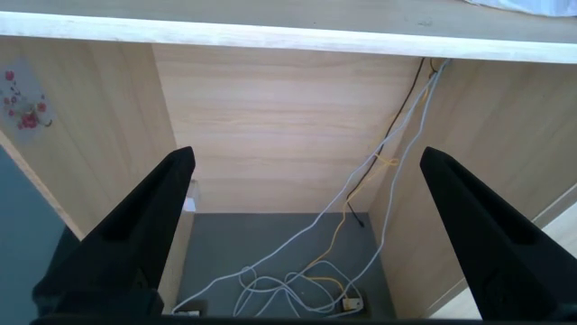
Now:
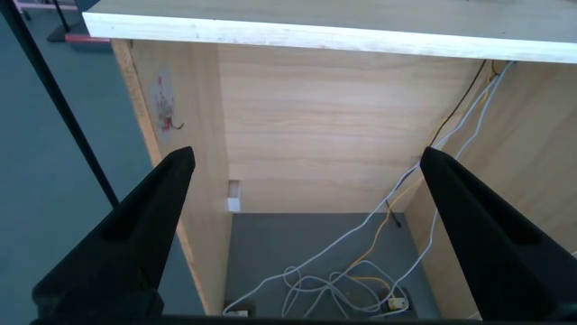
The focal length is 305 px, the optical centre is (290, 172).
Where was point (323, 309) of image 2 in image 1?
[275, 309]
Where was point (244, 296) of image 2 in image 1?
[193, 296]
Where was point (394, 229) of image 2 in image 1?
[355, 229]
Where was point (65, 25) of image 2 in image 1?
hidden
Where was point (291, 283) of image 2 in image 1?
[245, 284]
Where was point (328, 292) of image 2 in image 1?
[282, 292]
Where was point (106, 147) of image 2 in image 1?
hidden
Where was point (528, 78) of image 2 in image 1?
[461, 75]
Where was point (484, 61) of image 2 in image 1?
[423, 59]
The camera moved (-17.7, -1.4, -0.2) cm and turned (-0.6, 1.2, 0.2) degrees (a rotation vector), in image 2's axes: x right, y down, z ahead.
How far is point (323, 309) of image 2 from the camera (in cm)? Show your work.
Match in image 1: (275, 309)
Lens distortion: small
With the camera's turn undone = (275, 309) rotated by (0.6, -1.2, -0.2) degrees = (269, 305)
Disparity in x = 269 - 323 = -54 px
Pixels from centre = 269 - 290 = -21 px
Depth = (focal length × move right - pixels from centre × move ahead) / disparity = (305 × (-17.7) - (-21) × (-0.2)) / (-54) = (-5398.5 - 4.2) / (-54) = -5402.7 / (-54) = 100.0 cm
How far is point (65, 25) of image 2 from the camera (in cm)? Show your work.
Match in image 1: hidden, so can't triangulate
Depth by eye ≈ 198.6 cm
